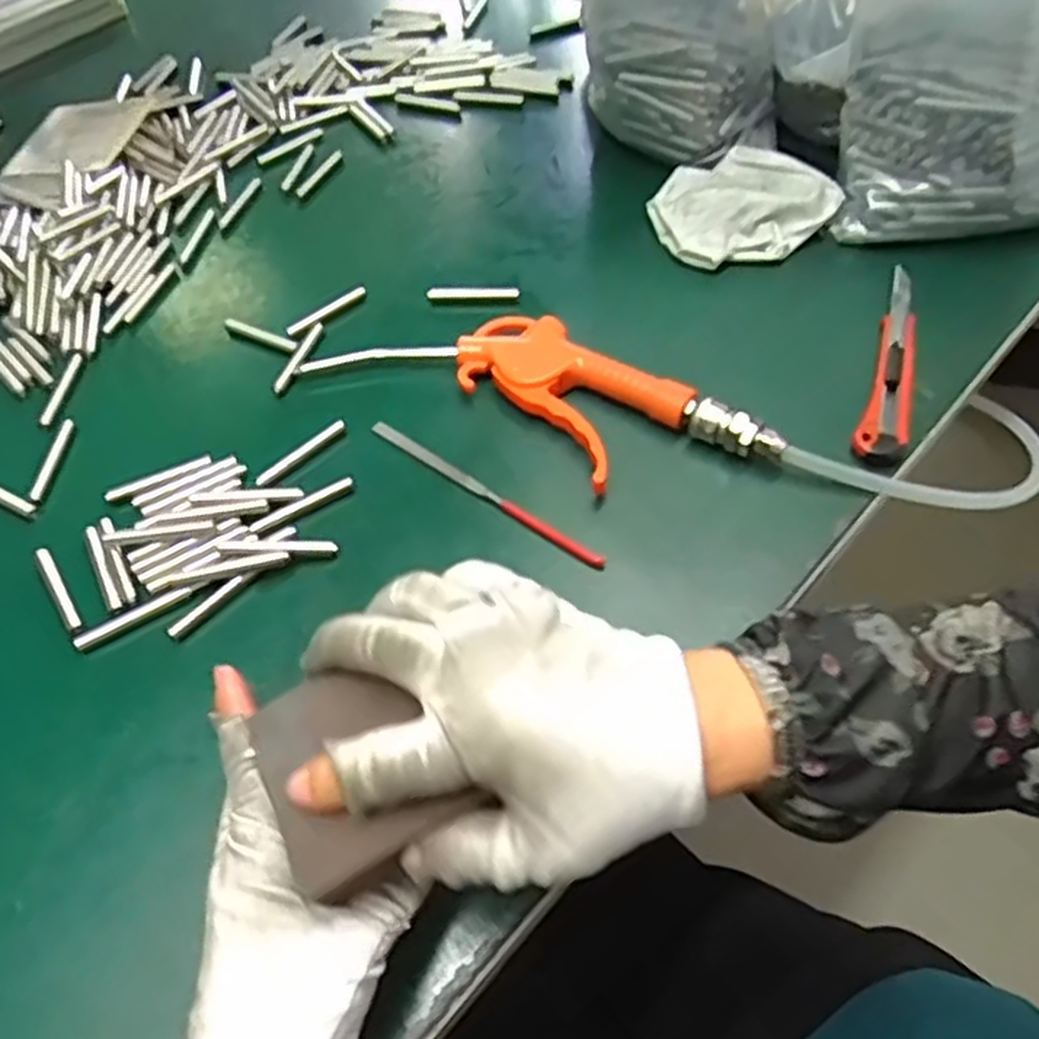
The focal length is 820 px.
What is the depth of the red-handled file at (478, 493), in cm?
43.7
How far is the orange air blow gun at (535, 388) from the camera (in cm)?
46.0
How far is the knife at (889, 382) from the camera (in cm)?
45.9
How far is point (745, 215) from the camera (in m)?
0.520
